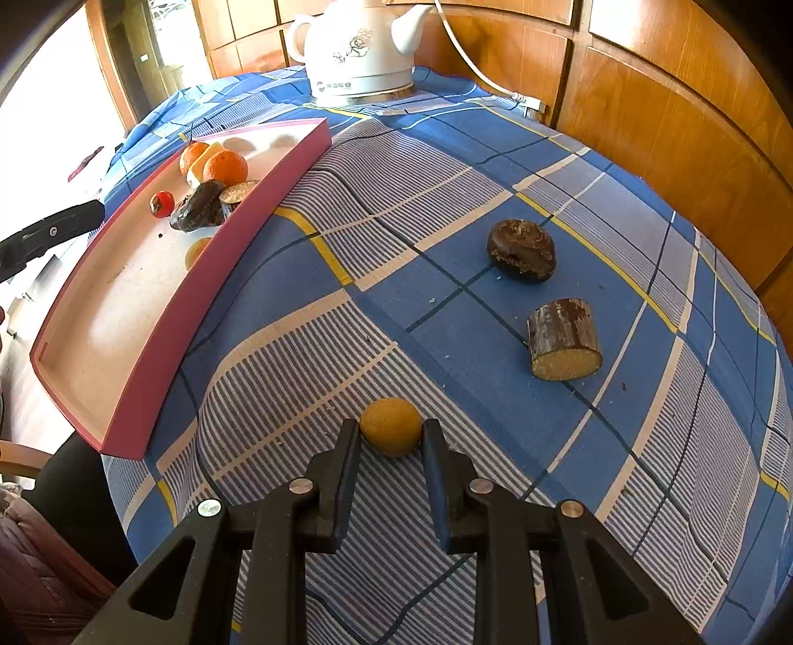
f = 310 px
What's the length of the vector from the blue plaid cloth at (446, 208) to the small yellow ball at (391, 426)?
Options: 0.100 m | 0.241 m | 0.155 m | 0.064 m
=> 0.155 m
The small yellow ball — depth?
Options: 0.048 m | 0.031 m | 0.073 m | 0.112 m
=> 0.112 m
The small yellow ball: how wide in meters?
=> 0.023 m.
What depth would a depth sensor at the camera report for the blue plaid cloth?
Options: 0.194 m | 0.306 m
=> 0.194 m
